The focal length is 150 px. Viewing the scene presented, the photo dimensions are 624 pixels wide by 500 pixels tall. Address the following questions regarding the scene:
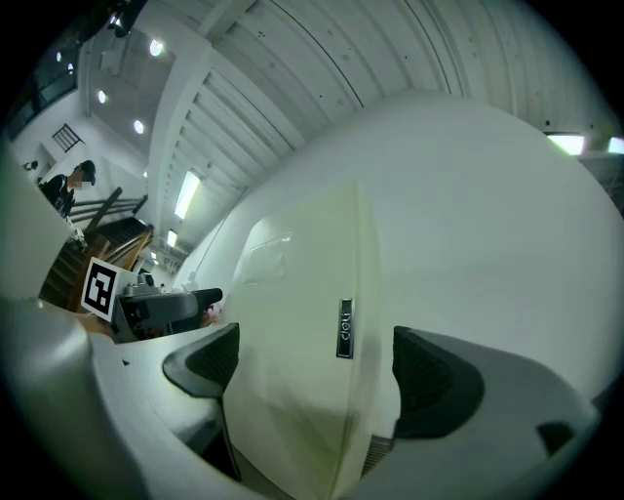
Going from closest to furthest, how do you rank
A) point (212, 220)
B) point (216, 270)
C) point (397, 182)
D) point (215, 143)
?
1. point (397, 182)
2. point (216, 270)
3. point (215, 143)
4. point (212, 220)

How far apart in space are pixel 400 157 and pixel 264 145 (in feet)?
4.788

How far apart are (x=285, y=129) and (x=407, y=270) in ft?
4.284

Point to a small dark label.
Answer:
(343,329)

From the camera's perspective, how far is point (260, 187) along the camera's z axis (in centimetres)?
113.7

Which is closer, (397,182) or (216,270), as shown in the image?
(397,182)

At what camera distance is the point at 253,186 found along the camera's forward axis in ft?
4.719

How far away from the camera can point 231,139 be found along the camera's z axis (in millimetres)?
1221

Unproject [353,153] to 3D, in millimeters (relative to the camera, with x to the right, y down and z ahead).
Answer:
(155, -362, 486)

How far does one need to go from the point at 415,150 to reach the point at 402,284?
1.181ft

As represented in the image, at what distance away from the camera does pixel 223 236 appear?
1049mm

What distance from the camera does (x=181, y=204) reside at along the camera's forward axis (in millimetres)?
1617

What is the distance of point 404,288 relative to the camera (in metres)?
0.191

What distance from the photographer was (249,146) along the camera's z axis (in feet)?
4.256

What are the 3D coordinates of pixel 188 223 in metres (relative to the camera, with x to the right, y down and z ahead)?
(-2.605, -0.571, 2.544)

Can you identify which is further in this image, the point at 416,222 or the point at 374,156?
the point at 374,156

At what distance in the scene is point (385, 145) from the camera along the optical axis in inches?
15.46

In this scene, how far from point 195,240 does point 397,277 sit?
4.208m
